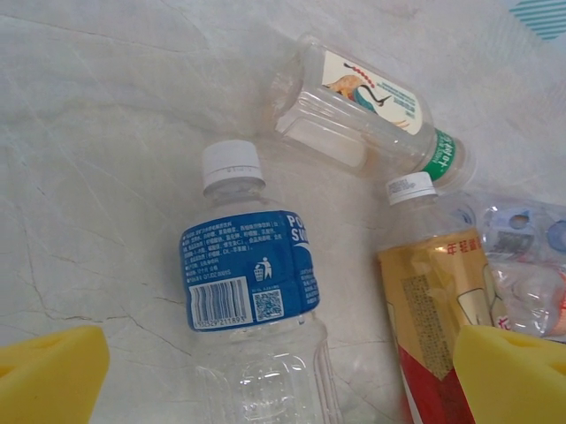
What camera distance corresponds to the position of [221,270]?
0.476ft

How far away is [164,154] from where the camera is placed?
0.665ft

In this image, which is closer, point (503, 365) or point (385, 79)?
point (503, 365)

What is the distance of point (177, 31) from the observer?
8.90 inches

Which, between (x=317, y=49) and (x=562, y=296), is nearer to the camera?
(x=317, y=49)

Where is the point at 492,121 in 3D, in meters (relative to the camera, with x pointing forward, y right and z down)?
(0.370, 0.231, -0.099)

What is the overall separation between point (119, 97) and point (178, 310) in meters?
0.12

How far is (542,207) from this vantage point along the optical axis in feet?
1.21

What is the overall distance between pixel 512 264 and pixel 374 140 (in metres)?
0.14

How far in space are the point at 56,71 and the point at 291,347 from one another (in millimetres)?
189

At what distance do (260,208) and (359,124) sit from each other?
0.299 feet

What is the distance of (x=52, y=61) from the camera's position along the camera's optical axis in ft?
0.61

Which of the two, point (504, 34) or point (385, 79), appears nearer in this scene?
point (385, 79)

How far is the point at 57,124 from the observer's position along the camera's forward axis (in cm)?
18.1

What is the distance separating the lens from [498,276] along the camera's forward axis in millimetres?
243

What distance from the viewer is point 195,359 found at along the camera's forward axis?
183 mm

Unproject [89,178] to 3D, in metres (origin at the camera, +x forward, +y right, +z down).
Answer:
(0.182, -0.099, -0.018)

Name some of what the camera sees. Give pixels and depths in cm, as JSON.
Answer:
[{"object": "gold-label bottle", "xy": [442, 310], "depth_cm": 19.9}, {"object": "blue-label bottle", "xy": [248, 283], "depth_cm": 14.2}]
